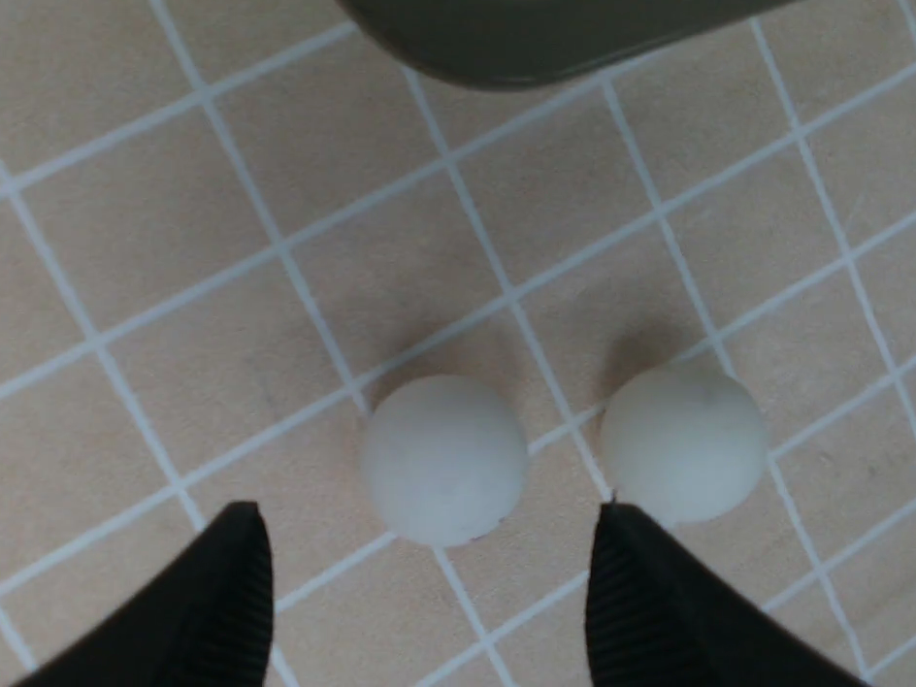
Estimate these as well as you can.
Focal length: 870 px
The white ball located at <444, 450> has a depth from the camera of 187 millimetres.
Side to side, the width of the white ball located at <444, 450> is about 36 millimetres.
